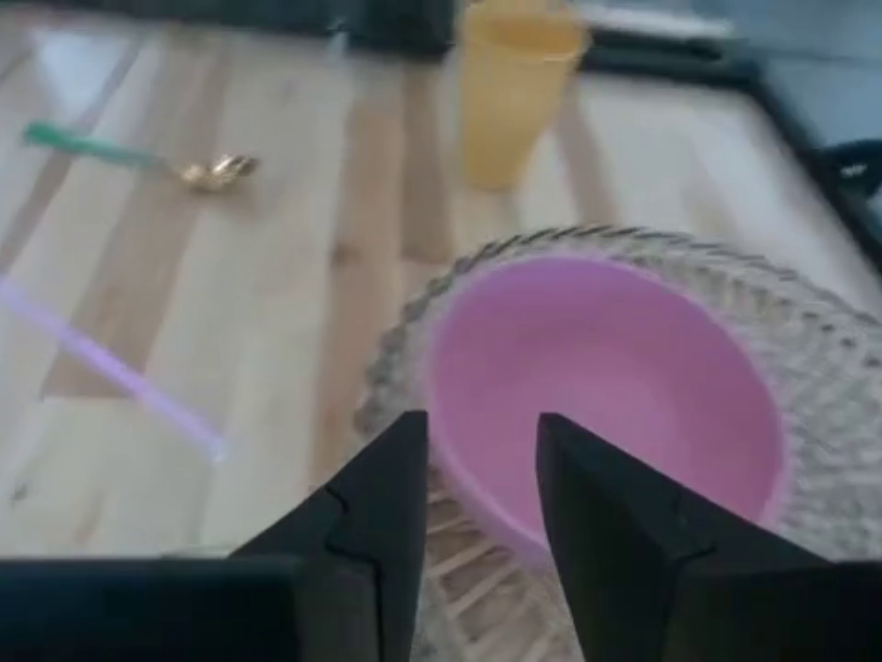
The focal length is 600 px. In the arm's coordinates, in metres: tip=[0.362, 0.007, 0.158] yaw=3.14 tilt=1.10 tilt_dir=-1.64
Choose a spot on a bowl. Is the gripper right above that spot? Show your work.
Bowl: at (601, 376)
Where the gripper would land: below the image
Error right in the image ~ 0.095 m
Error up in the image ~ 0.125 m
Image right, in the arm's axes = (cos(yaw), sin(yaw)) = (cos(3.14), sin(3.14)) = (-1.000, 0.002)
Image up, in the arm's axes = (-sin(yaw), cos(yaw)) = (-0.002, -1.000)
Move = error right * image right + error up * image up = 0.095 * (-1.000, 0.002) + 0.125 * (-0.002, -1.000) = (-0.095, -0.125) m
New position = tip + move = (0.362, 0.007) + (-0.095, -0.125) = (0.267, -0.118) m
Length of the move = sqrt((-0.095)**2 + (-0.125)**2) = 0.157 m
Lined up (within 0.02 m)? 0.157 >= 0.02, so no
